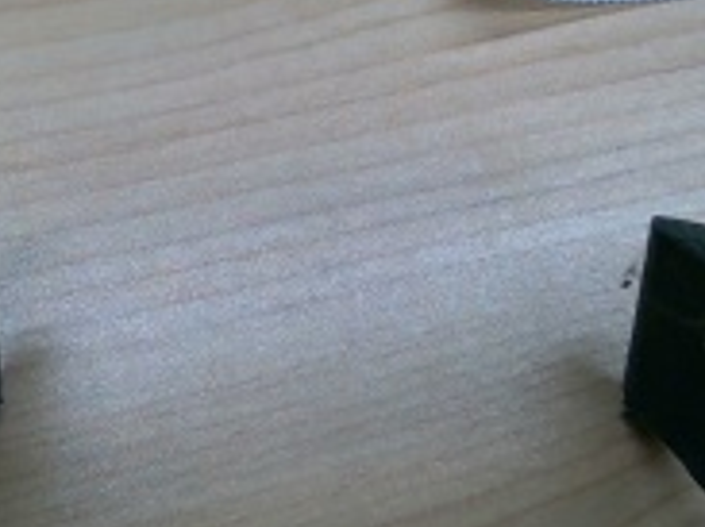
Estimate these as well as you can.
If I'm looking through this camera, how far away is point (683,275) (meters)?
Around 0.087 m.

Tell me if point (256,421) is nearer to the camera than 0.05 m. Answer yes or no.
No.

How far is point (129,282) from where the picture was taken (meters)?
Around 0.107 m.

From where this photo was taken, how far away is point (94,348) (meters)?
Around 0.102 m.

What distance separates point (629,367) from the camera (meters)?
Around 0.109 m.

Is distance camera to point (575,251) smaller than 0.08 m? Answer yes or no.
No.

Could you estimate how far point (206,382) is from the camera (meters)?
Around 0.103 m.

